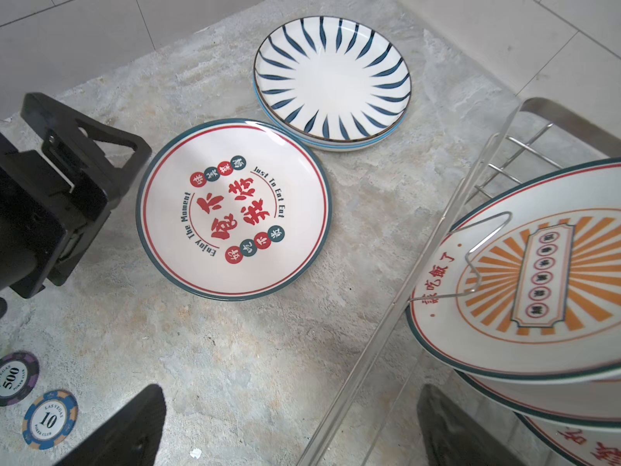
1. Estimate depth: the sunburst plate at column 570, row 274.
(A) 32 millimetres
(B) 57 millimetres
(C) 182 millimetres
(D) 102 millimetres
C
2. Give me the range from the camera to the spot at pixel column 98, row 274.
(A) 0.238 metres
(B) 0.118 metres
A
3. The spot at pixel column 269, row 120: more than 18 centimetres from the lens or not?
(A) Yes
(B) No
A
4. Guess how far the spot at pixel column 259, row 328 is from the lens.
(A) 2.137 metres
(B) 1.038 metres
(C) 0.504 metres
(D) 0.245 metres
D
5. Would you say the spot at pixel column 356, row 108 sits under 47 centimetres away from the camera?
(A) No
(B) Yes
B
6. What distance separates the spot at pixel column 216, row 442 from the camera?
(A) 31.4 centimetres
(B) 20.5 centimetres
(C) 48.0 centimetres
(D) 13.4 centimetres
B
